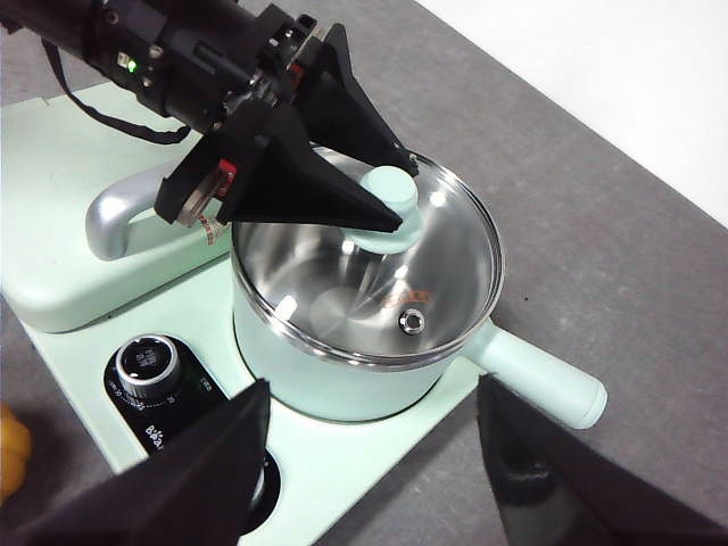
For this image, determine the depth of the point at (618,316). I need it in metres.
0.489 m
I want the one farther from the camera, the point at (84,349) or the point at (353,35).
the point at (353,35)
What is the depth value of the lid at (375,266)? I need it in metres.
0.316 m
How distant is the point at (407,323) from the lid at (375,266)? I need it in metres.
0.041 m
